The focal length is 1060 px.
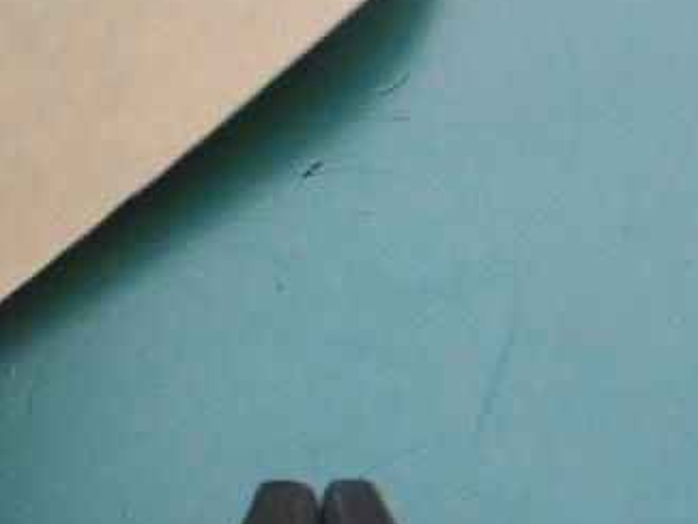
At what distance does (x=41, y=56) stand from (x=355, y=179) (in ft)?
0.268

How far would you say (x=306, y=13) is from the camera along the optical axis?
0.263m

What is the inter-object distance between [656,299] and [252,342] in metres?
0.093

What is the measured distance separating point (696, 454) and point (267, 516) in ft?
0.498

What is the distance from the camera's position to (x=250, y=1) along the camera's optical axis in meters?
0.265

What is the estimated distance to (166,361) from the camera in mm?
231

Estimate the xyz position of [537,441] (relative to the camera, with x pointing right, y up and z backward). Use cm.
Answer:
(4.1, -3.9, -23.1)

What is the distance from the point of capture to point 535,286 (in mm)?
245

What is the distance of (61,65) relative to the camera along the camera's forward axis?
255 mm

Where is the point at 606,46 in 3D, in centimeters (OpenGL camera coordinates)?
(6.5, 5.5, -27.4)

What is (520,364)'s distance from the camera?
237 millimetres

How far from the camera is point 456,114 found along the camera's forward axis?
0.262 m

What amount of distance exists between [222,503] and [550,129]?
0.394 ft

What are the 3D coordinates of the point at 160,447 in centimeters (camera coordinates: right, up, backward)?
(-4.0, -3.9, -22.3)

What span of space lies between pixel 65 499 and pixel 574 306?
12.0 cm

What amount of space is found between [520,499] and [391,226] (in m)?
0.068

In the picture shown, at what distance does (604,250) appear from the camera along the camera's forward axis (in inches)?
9.85

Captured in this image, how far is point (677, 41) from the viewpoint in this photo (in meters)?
0.275
